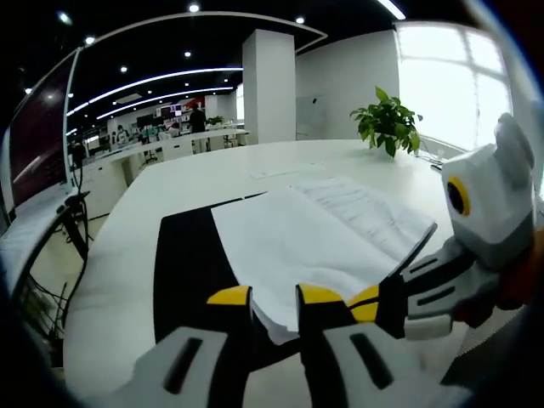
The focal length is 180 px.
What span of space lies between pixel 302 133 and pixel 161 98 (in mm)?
5306

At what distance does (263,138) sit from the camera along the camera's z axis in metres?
2.743

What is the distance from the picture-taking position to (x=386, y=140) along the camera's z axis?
693mm

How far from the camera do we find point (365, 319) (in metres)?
0.091

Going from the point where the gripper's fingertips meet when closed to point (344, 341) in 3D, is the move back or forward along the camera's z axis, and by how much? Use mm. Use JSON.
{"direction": "back", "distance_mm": 66}

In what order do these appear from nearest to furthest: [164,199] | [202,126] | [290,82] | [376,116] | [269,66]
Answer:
[164,199]
[376,116]
[269,66]
[290,82]
[202,126]

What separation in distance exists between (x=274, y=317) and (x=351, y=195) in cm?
30.2

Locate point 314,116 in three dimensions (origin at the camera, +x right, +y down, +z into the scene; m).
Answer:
(0.792, -1.739, 3.180)

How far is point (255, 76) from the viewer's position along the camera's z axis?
2275mm

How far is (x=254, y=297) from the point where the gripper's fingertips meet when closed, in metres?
0.075

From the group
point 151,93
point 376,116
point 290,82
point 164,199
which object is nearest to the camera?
point 164,199

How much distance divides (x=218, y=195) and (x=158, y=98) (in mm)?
6828

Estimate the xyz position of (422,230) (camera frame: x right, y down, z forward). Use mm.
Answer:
(257, 46, 227)

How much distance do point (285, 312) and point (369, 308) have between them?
0.086 m

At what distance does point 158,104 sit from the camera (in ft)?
16.082

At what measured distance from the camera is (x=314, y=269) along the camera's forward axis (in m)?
0.202

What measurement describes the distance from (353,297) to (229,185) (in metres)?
0.397

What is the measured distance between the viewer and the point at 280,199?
367mm

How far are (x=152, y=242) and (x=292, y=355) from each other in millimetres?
273

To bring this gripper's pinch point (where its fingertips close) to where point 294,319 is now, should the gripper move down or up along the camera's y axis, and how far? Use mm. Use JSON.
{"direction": "down", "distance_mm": 53}

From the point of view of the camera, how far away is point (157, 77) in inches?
121.72

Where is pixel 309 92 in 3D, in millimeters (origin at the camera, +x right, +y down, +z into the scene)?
(743, -2321, 3149)

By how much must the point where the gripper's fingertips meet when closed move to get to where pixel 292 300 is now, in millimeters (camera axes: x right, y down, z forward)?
(16, 42, 51)

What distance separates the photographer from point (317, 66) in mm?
2757

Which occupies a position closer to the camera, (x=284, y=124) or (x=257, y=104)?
(x=257, y=104)

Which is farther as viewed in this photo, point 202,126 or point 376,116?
point 202,126

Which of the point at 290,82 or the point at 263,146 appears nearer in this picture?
the point at 263,146
